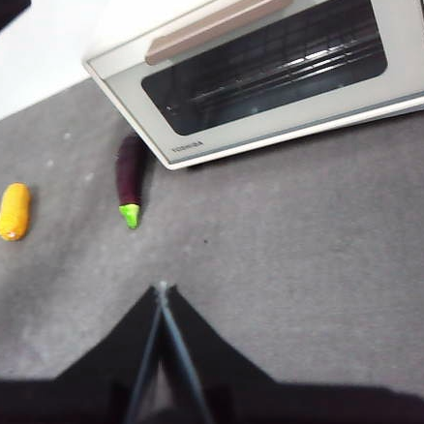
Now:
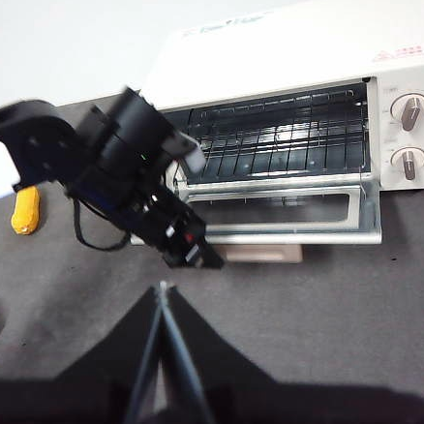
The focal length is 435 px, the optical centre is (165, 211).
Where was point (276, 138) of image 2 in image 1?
[286, 66]
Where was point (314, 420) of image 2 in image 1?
on the gripper
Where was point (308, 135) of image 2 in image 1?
[327, 51]
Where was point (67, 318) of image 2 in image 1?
[56, 334]
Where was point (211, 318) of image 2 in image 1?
[226, 312]
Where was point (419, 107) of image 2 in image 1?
out of view
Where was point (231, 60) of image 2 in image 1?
out of view
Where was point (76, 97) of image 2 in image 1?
[67, 81]
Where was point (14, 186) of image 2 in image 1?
moved
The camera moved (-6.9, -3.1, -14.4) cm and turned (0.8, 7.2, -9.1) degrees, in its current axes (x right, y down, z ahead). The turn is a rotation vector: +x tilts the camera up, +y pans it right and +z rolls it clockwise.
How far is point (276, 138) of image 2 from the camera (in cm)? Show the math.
Match in image 1: (286, 66)
Lens distortion: small
Corrected for the turn = (286, 66) rotated by (-0.8, -7.2, 9.1) degrees = (249, 93)
Disparity in y = 93 − 138 = -45 px
Pixels from centre = 93 − 211 = -118 px
Depth = (focal length × move down − pixels from centre × move ahead) ÷ disparity = (435 × (-3.1) − (-118) × (-14.4)) ÷ (-45) = (-1348.5 − 1699.2) ÷ (-45) = -3047.7 ÷ (-45) = 67.7 cm
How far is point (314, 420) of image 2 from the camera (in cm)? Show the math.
Match in image 1: it moves with the camera, so can't triangulate
Depth ≈ 5.3 cm
